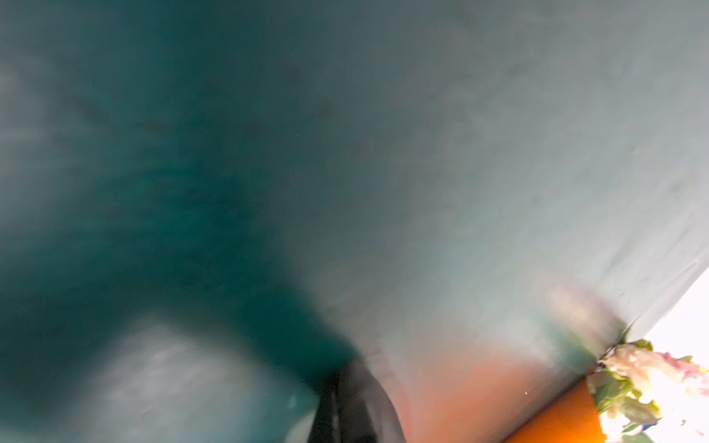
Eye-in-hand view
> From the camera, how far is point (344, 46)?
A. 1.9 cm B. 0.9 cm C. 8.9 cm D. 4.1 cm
D
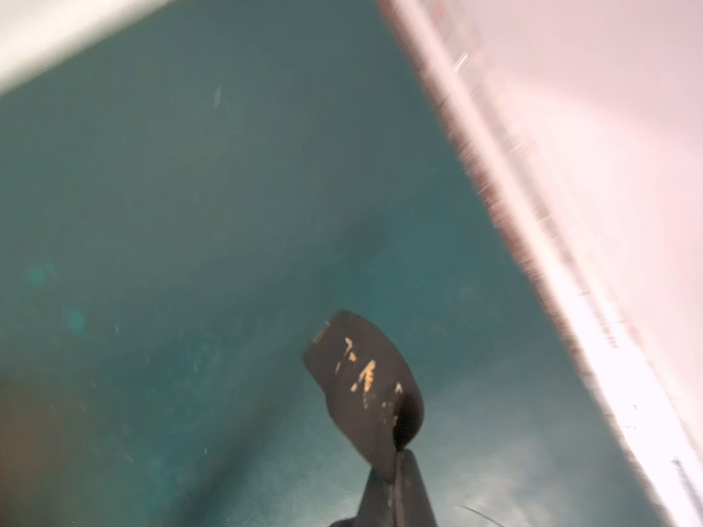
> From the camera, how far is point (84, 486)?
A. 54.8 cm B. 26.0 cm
B
